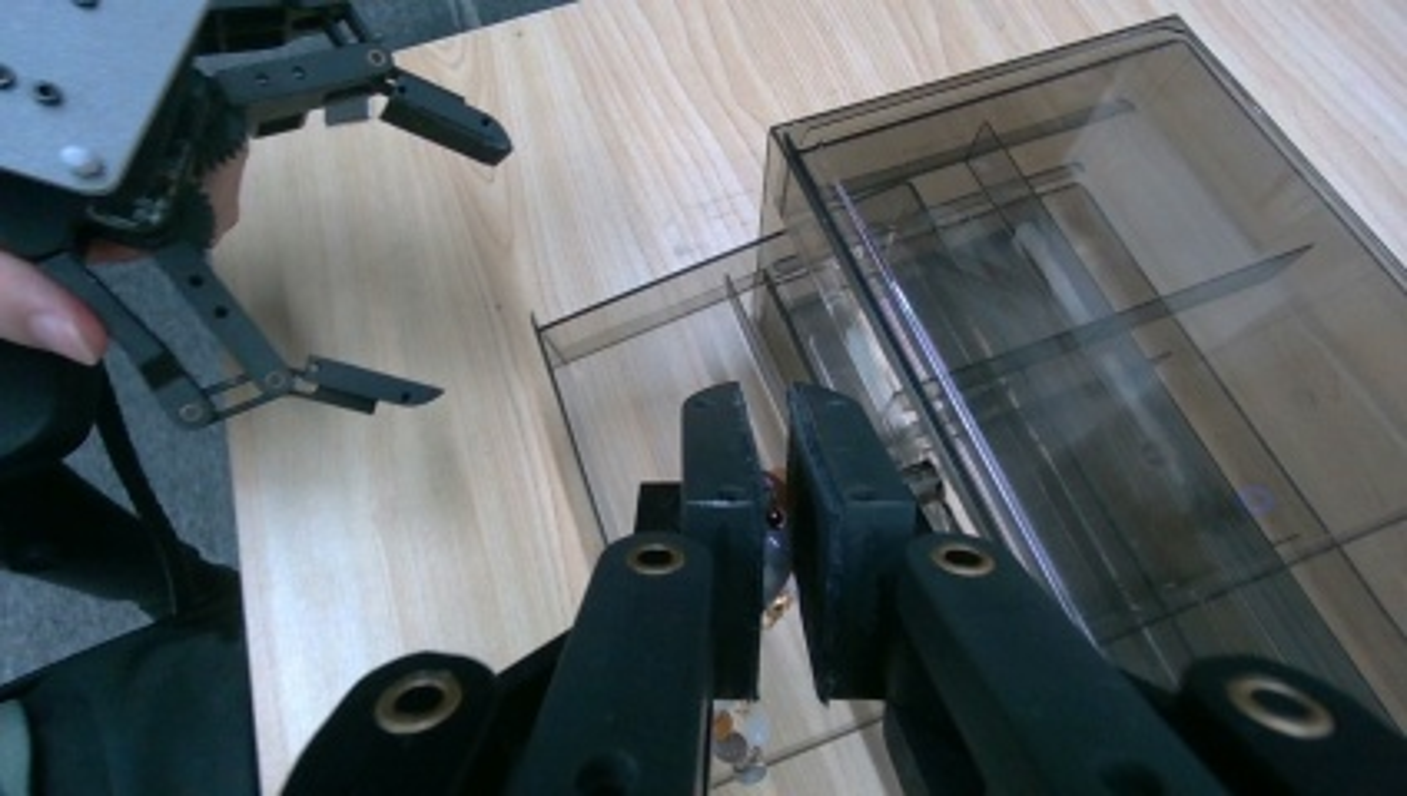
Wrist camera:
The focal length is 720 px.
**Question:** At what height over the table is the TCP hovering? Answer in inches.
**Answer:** 6.1

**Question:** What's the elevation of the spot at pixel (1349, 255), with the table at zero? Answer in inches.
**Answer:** 3.8

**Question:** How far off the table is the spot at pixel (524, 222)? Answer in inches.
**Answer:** 0.0

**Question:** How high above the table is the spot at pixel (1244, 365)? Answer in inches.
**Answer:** 2.4

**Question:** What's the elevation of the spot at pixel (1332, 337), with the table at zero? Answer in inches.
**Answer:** 3.2

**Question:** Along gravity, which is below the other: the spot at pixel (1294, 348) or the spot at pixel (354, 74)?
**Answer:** spot at pixel (1294, 348)

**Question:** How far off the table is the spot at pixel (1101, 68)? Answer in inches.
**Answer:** 3.9

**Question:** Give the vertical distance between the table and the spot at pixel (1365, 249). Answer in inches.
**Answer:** 3.9

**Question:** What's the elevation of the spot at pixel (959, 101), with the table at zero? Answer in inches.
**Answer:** 4.0

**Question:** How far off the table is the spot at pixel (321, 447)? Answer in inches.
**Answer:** 0.0

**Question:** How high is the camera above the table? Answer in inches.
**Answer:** 10.3

